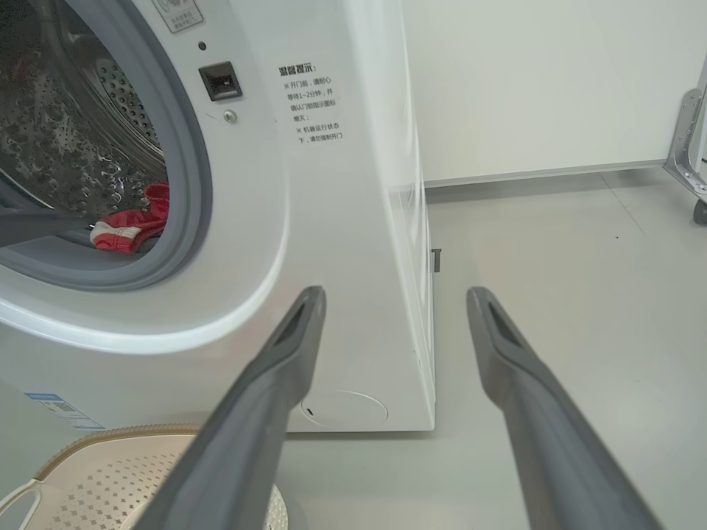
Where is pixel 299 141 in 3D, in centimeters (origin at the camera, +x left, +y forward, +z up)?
(3.2, 21.9, 7.4)

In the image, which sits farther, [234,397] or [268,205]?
[268,205]

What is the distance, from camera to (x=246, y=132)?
0.782ft

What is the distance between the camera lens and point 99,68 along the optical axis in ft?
1.787

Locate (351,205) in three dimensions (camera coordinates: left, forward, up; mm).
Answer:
(1, 243, 40)

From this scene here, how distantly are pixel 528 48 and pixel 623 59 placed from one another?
0.179 meters

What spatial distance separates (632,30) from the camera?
1.927ft

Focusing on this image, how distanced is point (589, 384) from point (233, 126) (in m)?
0.518

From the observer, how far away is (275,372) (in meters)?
0.074

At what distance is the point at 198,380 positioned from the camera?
16.29 inches

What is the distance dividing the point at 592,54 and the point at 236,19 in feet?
2.355

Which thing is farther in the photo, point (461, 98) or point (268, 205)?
point (461, 98)

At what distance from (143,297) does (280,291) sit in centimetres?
15.5

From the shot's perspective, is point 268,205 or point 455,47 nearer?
point 268,205

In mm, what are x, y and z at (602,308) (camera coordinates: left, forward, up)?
(-404, 553, -71)

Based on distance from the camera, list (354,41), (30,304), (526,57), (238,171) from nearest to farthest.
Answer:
(354,41)
(238,171)
(30,304)
(526,57)

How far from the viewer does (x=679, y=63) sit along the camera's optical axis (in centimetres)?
60.4

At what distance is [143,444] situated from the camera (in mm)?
416

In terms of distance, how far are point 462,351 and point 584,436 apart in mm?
515

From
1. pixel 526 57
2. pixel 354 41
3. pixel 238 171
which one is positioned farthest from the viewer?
pixel 526 57

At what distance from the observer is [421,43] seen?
0.667 m

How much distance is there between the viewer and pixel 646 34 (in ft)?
1.922

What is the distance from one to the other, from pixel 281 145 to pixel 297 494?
0.413 m
